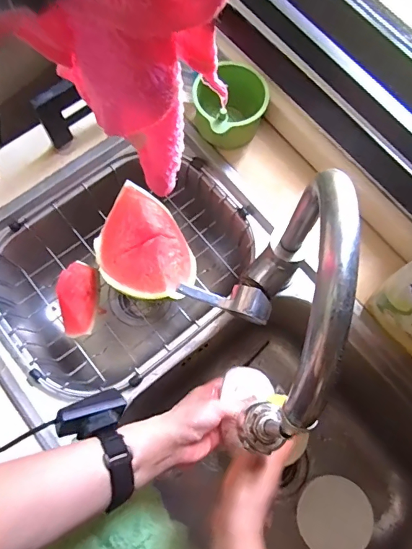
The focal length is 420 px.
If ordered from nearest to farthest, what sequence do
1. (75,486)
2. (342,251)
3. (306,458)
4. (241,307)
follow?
1. (342,251)
2. (75,486)
3. (241,307)
4. (306,458)

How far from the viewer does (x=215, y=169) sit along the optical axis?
630 mm

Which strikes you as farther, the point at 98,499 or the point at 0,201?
the point at 0,201

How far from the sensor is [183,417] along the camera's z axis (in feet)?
1.452

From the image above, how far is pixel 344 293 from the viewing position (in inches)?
9.41

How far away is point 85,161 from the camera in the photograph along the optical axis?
628 millimetres

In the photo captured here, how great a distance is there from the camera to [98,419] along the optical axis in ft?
1.369

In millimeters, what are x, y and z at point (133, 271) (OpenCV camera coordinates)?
(-95, -4, 554)

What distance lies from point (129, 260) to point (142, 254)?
0.022 meters

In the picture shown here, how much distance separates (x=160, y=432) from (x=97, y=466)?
0.235 feet

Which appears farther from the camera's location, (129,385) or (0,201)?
(0,201)

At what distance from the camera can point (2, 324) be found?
0.562 m

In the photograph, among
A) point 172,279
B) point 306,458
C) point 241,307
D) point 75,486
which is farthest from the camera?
point 306,458

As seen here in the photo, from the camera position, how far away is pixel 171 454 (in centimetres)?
43.4

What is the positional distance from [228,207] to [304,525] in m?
0.476

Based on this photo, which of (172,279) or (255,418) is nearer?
(255,418)

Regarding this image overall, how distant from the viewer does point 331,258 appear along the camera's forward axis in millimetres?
245

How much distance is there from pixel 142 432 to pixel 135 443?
1.4cm

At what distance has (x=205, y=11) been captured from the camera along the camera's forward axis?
124 millimetres

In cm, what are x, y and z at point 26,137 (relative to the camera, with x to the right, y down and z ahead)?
(-27.1, -20.7, 64.4)

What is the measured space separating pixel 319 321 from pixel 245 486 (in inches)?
9.88

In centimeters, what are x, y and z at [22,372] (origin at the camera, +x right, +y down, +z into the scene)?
(-23.1, 12.3, 52.8)

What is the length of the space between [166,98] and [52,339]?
1.747 ft
